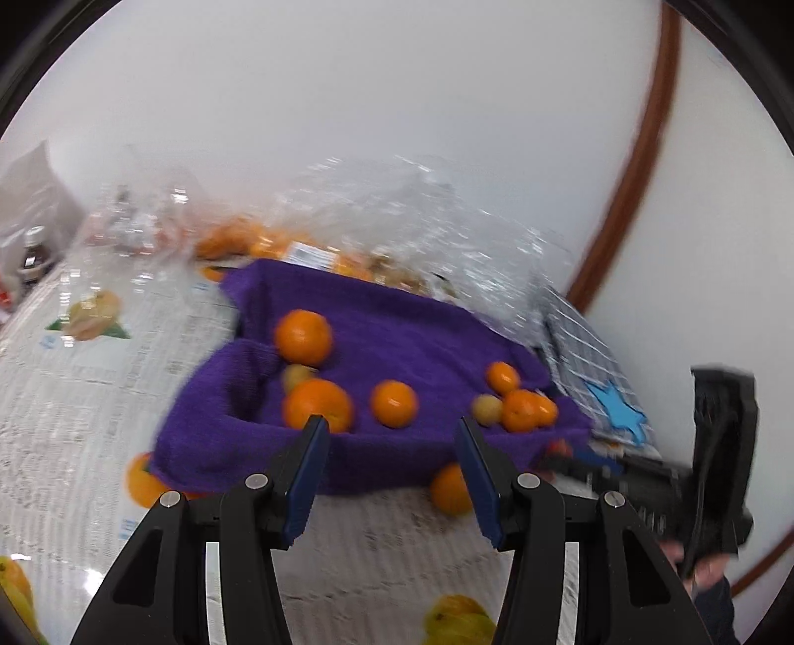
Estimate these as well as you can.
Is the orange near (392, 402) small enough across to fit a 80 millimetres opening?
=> yes
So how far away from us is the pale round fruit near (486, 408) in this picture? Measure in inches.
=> 9.7 inches
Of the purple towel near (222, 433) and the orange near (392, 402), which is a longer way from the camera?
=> the orange
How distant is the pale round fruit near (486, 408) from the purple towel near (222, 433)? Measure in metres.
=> 0.203 metres
